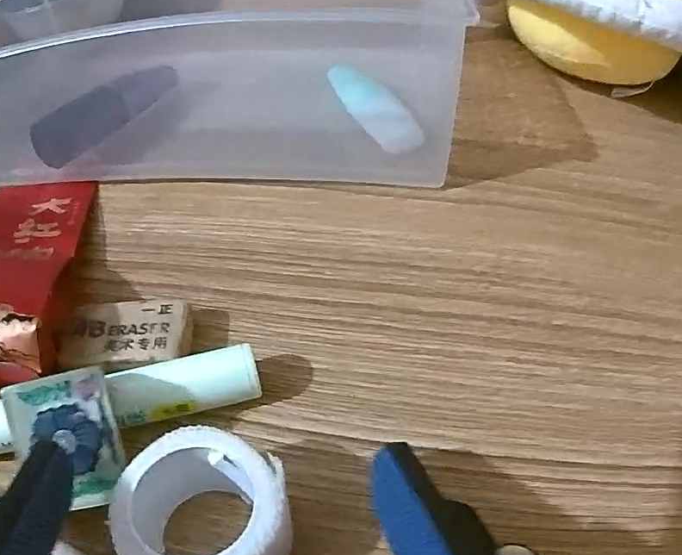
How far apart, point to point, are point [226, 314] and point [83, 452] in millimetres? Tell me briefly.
They're about 69 mm apart.

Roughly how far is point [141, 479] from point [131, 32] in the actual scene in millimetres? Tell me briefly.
approx 148 mm

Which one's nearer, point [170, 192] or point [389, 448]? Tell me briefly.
Point [389, 448].

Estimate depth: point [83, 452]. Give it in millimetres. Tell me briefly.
The depth is 109 mm.

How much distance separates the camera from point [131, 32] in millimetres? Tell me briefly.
Roughly 163 mm.

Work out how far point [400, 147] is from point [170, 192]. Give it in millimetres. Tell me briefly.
The distance is about 96 mm.

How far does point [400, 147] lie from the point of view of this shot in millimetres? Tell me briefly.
It's about 198 mm away.

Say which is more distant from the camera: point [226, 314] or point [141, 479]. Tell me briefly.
That's point [226, 314].

